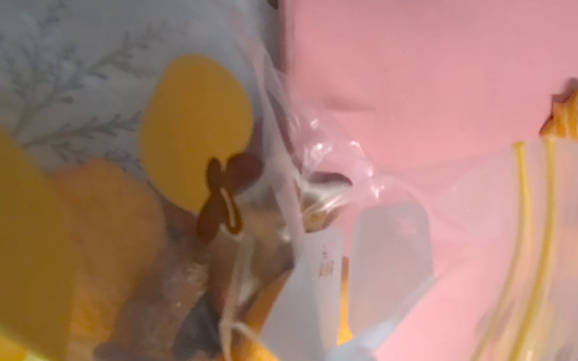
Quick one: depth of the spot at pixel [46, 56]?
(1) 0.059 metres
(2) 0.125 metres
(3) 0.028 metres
2
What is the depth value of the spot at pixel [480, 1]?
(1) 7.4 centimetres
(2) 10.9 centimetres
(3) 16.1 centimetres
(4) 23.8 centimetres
3
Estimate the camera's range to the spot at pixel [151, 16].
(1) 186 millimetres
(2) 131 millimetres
2
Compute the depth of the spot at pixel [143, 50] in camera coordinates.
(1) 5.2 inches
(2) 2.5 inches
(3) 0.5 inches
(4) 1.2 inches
1
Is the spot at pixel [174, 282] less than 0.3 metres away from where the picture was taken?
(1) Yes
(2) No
1
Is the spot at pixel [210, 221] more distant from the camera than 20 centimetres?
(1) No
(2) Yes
1
